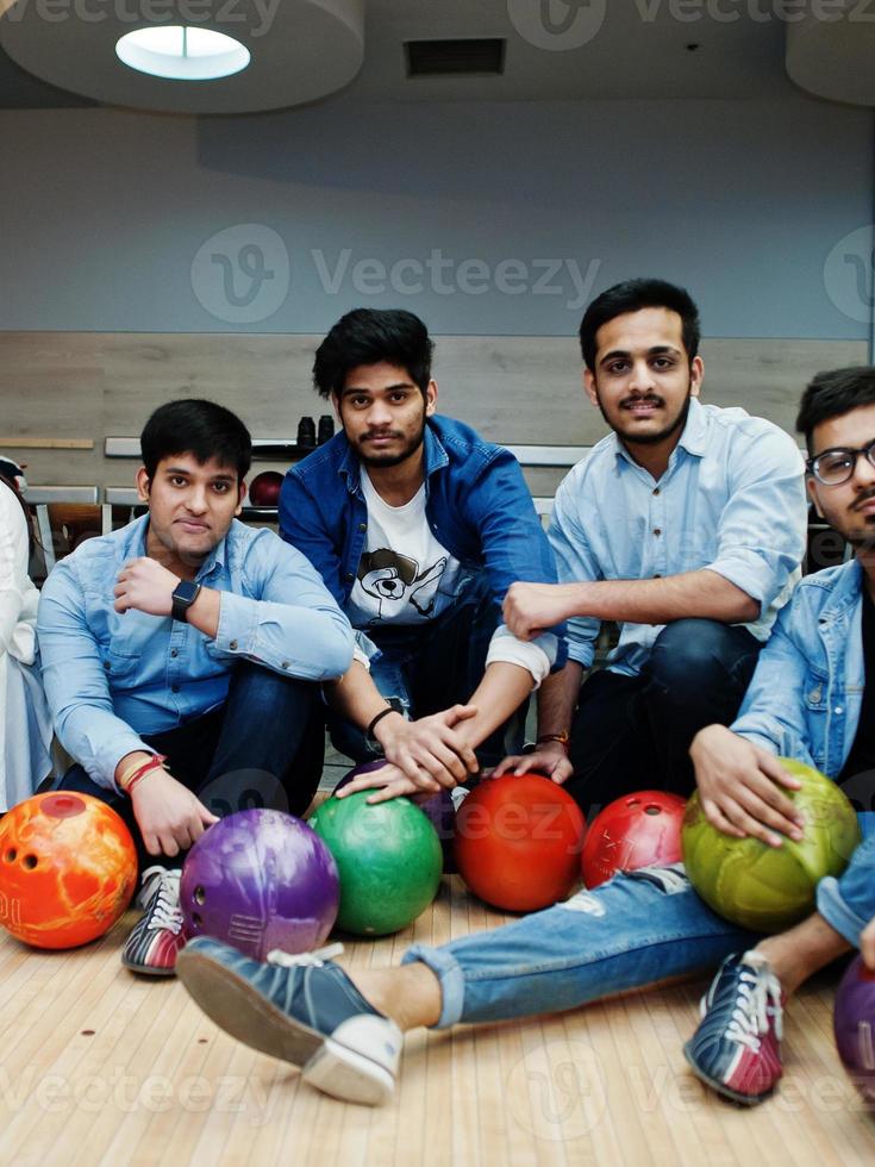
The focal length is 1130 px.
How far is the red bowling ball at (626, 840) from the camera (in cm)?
181.9
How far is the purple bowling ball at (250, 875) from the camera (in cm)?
164.4
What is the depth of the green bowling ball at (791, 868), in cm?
149.9
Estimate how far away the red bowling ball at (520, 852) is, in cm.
195.4
